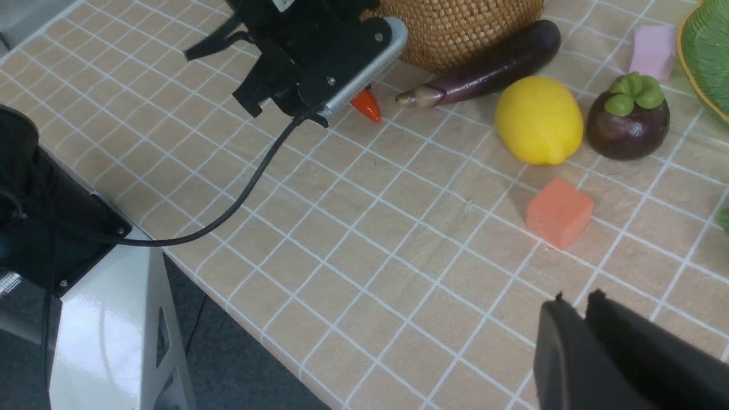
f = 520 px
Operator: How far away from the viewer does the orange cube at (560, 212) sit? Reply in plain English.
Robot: About 39.7 centimetres from the camera.
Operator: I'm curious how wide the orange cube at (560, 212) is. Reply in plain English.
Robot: Around 4.8 centimetres across.
